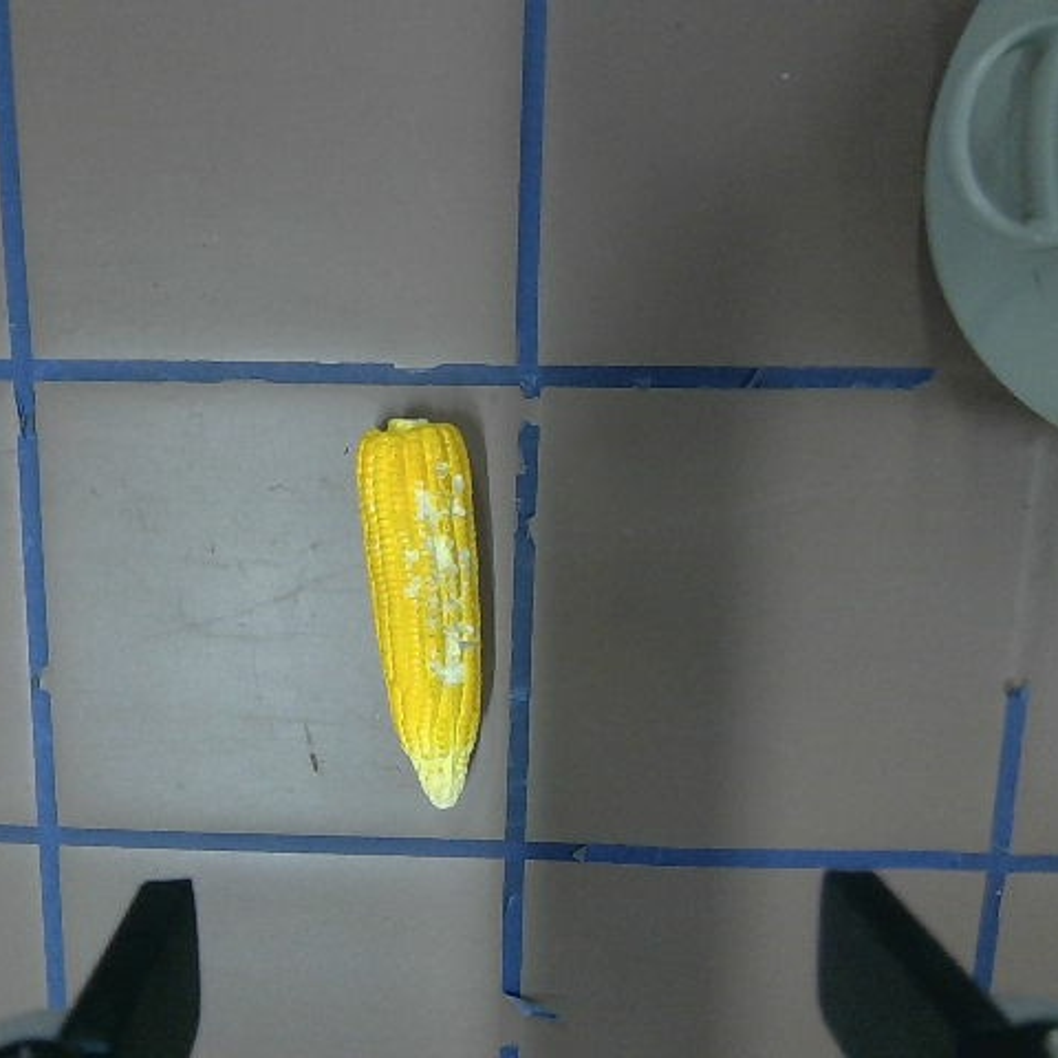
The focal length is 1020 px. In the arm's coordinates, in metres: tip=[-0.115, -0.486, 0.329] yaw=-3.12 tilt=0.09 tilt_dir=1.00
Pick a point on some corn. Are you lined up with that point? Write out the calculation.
Corn: at (411, 463)
Spot straight below the gripper: (479, 528)
Offset right in the picture ≈ -0.030 m
Offset up in the picture ≈ 0.035 m
Picture right, in the arm's axes = (cos(yaw), sin(yaw)) = (cos(-3.12), sin(-3.12)) = (-1.000, -0.022)
Picture up, in the arm's axes = (-sin(yaw), cos(yaw)) = (0.022, -1.000)
Move = offset right × picture right + offset up × picture up = -0.030 × (-1.000, -0.022) + 0.035 × (0.022, -1.000) = (0.031, -0.034) m
New position = tip + move = (-0.115, -0.486) + (0.031, -0.034) = (-0.084, -0.520) m
Length of the move = √(0.031² + (-0.034)²) = 0.046 m
Lined up (within 0.02 m)? 0.046 ≥ 0.02, so no
